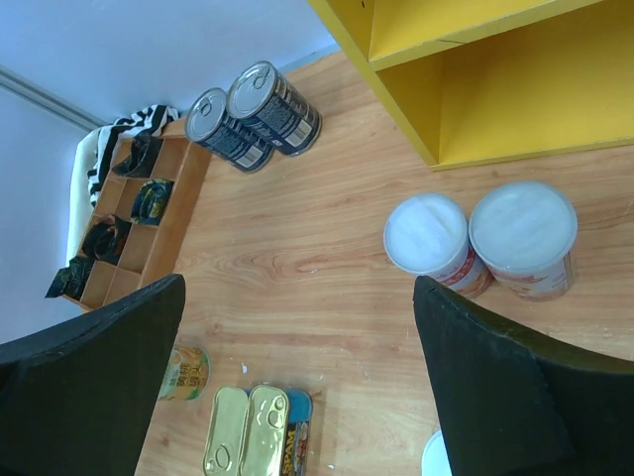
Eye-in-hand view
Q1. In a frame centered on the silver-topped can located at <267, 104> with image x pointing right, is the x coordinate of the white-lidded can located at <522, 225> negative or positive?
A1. positive

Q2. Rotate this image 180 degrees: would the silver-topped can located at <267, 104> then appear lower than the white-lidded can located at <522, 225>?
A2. yes

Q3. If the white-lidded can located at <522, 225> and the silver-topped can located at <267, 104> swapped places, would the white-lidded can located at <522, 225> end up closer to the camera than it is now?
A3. no

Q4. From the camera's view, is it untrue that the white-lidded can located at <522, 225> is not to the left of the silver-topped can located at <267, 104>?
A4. no

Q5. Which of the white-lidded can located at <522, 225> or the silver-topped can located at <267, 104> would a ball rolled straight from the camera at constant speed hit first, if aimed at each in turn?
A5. the white-lidded can

